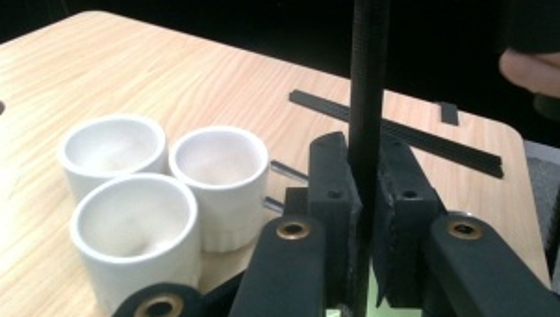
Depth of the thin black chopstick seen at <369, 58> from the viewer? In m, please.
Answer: 0.075 m
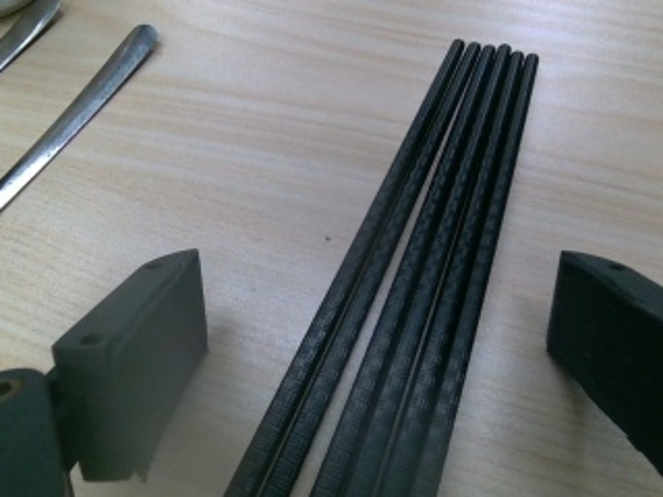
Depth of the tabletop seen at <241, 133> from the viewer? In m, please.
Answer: 0.135 m
